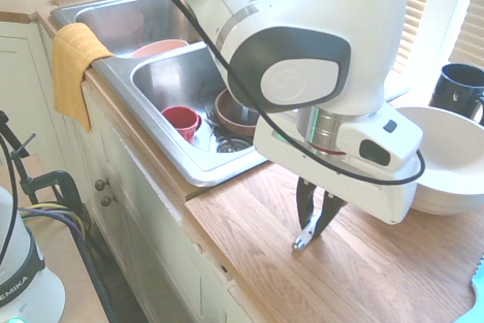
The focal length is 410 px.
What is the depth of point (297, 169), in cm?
50.3
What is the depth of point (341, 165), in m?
0.458
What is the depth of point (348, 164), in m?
0.451
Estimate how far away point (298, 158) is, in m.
0.494
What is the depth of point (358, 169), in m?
0.444
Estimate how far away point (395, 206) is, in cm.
42.3
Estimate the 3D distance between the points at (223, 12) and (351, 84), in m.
0.138
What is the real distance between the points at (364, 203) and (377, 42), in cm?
18.8
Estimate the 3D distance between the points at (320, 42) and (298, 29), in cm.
2.1
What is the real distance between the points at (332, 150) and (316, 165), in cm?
5.8
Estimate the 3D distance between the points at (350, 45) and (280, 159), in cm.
20.2
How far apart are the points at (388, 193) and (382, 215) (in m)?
0.031
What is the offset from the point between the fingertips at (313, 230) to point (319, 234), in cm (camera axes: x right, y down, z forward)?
0.3, -0.1, -2.1
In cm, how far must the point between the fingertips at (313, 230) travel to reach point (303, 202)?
5.3
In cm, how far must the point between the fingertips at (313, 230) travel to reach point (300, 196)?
6.2
